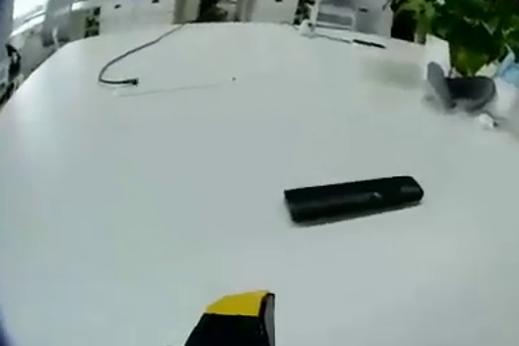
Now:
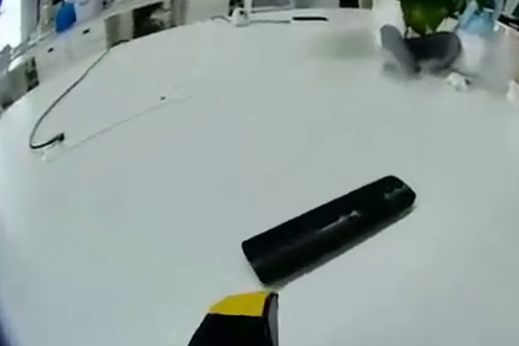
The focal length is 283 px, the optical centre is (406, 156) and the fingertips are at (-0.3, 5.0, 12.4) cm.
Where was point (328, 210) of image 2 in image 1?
[355, 186]
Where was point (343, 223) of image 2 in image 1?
[364, 198]
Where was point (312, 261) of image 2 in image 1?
[333, 216]
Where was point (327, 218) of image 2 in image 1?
[352, 191]
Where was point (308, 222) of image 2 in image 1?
[337, 190]
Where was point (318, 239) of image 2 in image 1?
[341, 204]
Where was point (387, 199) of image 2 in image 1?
[402, 191]
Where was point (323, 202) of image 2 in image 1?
[352, 180]
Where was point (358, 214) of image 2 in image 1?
[377, 195]
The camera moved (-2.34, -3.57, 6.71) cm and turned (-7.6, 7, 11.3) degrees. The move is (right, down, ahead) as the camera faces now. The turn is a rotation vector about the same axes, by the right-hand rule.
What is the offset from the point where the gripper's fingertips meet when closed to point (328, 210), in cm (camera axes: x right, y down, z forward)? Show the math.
Match in image 1: (355, 186)
Lens distortion: small
With the camera's turn undone = (355, 186) rotated by (7.6, -7, -11.3) degrees = (322, 162)
Disparity in y = 162 − 210 = -48 px
Pixels from centre = 162 − 156 = 6 px
Depth = (focal length × move down − pixels from centre × move ahead) / disparity = (283 × (-3.57) − 6 × 6.71) / (-48) = (-1010.31 − 40.26) / (-48) = -1050.57 / (-48) = 21.9 cm
Right of the camera ≈ -6.3 cm
Down from the camera ≈ 4.3 cm
Offset = (right, down, depth) − fingertips = (-6.3, 4.3, 21.9) − (-0.3, 5.0, 12.4) = (-6.0, -0.7, 9.5) cm
Is that point where the fingertips would close? no
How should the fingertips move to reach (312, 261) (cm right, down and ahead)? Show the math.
Match in image 1: (333, 216)
Lens distortion: too large to triangulate
Estimated depth ≈ 18.4 cm
Right of the camera ≈ -6.7 cm
Down from the camera ≈ 7.4 cm
Offset = (right, down, depth) − fingertips = (-6.7, 7.4, 18.4) − (-0.3, 5.0, 12.4) = (-6.4, 2.4, 6.0) cm
Is that point where the fingertips would close? no
